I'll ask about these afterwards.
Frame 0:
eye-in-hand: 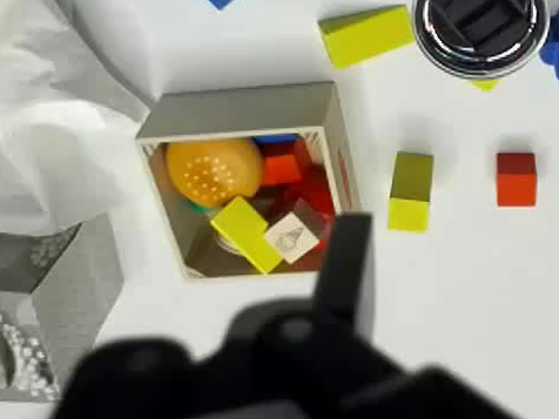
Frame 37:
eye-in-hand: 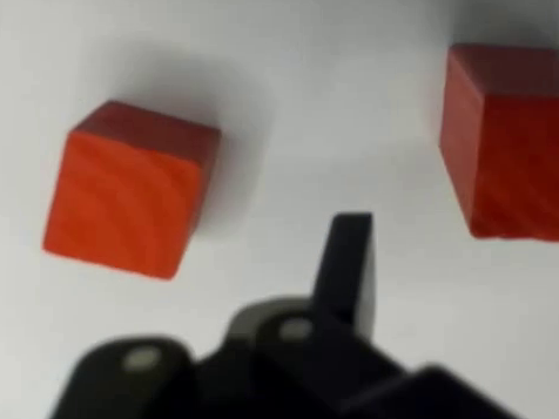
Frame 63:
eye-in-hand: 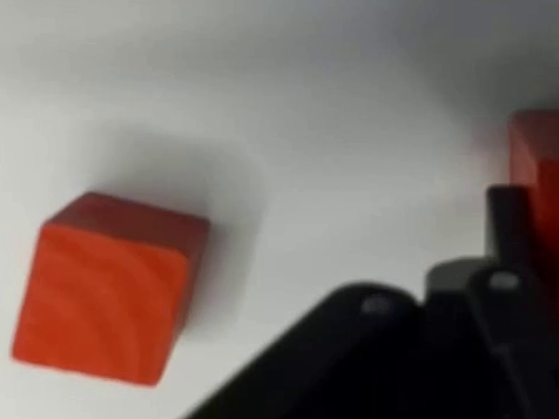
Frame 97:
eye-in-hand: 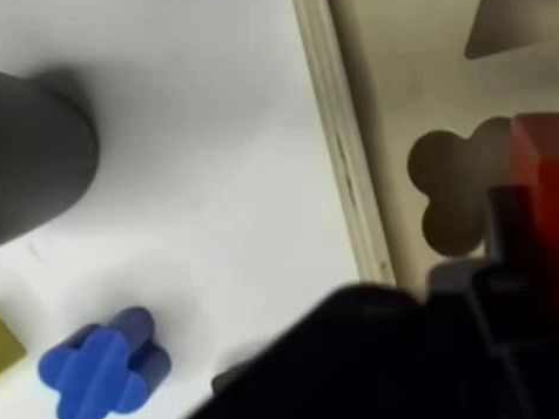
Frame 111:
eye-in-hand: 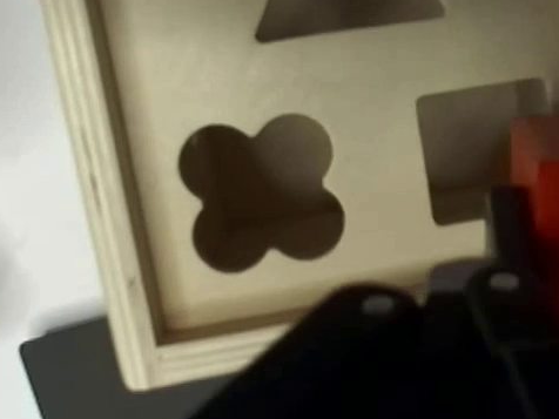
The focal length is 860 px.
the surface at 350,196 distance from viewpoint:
22.1 cm
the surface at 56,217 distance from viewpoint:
36.3 cm
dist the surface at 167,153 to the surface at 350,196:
4.6 cm
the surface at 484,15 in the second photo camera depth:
20.6 cm
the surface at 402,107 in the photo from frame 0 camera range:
62.8 cm
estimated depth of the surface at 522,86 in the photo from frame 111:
21.6 cm
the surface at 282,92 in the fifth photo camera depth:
21.7 cm
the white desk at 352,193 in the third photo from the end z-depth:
20.4 cm
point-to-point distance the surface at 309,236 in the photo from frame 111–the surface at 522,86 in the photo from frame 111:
6.8 cm
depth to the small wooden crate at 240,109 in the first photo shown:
61.7 cm
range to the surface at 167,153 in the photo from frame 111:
22.0 cm
